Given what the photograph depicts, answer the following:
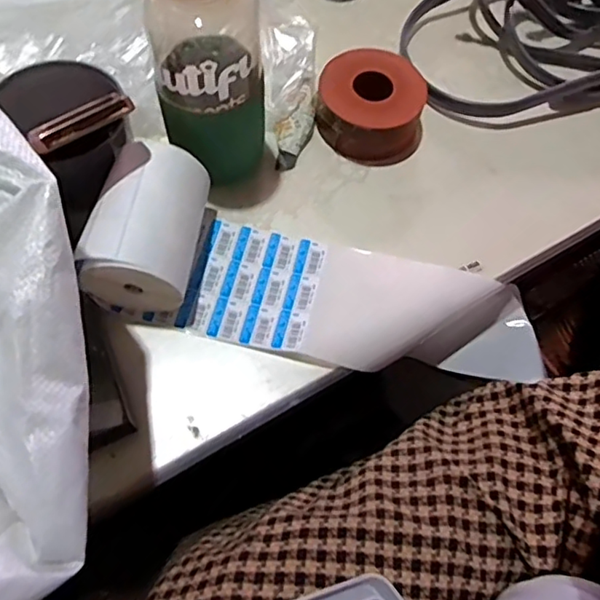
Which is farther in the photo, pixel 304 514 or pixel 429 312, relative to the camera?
pixel 429 312

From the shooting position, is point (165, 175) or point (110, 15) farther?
point (110, 15)

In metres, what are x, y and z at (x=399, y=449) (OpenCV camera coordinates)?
(0.074, 0.111, 0.425)

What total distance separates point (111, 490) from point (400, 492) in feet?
0.664

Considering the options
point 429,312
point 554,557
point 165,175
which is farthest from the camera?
point 429,312

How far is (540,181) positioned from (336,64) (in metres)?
0.229

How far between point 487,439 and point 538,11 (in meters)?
0.440

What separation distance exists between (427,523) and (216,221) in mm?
296

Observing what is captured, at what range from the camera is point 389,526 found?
14.48 inches

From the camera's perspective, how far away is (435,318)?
0.475m

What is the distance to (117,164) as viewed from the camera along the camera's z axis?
441 millimetres

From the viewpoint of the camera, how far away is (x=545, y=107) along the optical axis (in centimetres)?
58.1

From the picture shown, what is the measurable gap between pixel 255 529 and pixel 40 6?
0.522m

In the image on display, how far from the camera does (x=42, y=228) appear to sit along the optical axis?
0.293 meters

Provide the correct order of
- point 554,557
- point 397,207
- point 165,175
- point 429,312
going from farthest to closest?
point 397,207
point 429,312
point 165,175
point 554,557

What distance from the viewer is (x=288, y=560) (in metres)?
0.351

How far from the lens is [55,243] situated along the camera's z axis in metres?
0.295

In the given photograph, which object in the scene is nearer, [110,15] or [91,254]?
[91,254]

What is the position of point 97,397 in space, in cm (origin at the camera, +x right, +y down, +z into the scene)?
(-14.3, 6.9, 40.4)

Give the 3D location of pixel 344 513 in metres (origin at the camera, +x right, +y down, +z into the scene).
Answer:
(0.029, 0.140, 0.377)

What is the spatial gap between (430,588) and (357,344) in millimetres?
178

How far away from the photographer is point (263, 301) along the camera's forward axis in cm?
47.1

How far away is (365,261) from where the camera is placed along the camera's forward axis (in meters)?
0.485
